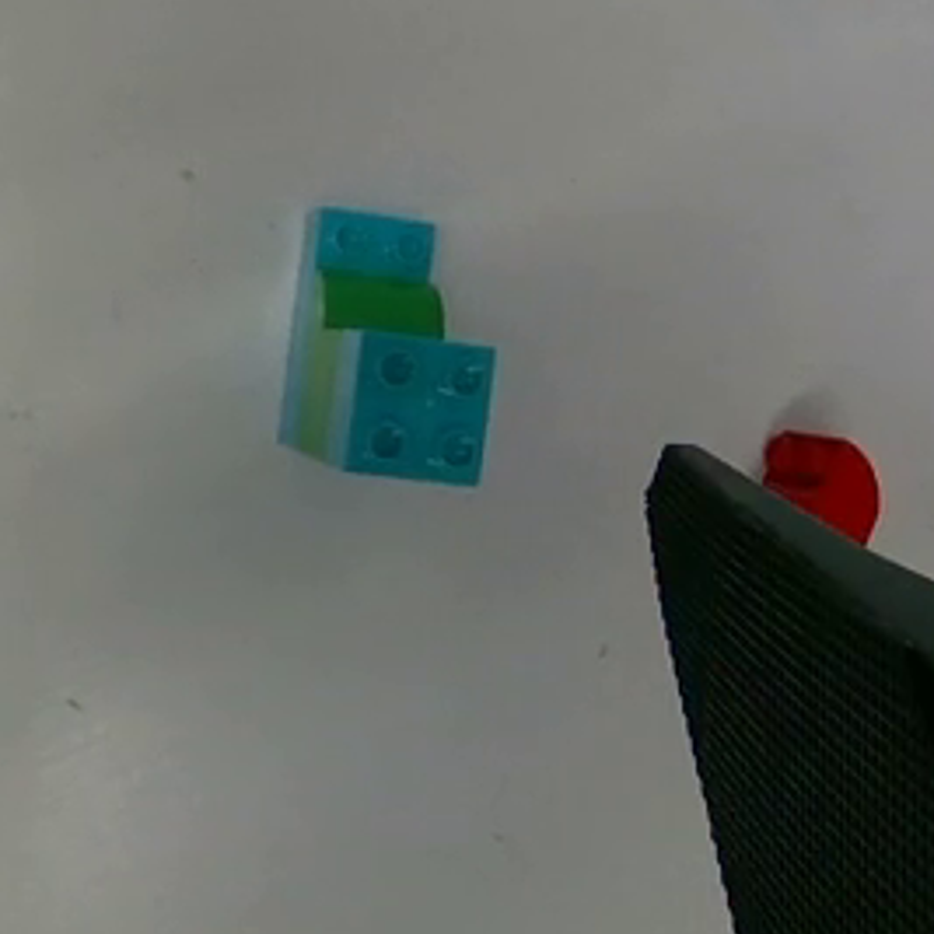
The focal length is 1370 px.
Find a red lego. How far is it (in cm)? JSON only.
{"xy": [816, 473], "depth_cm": 37.6}
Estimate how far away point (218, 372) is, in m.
0.37
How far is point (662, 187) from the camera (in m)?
0.40
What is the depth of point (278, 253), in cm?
37.1
